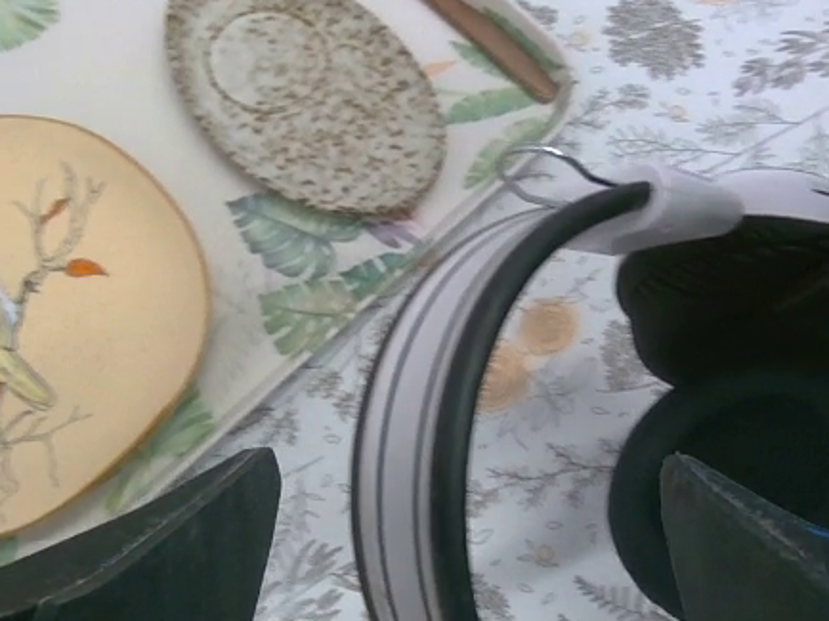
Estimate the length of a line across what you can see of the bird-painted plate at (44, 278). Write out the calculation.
Physical span ≈ 19.4 cm
Opposite edges: (43, 119), (43, 516)
Span in the image = 516 − 119 = 397 px
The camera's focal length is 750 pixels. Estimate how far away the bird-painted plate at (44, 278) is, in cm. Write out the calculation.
Distance = focal length × physical span ÷ span in the image = 750 × 19.4 ÷ 397 = 36.6 cm
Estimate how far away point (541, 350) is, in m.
0.390
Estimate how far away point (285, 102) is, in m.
0.401
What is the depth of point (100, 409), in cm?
35.1
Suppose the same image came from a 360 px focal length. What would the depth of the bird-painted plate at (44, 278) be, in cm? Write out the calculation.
Distance = focal length × physical span ÷ span in the image = 360 × 19.4 ÷ 397 = 17.6 cm
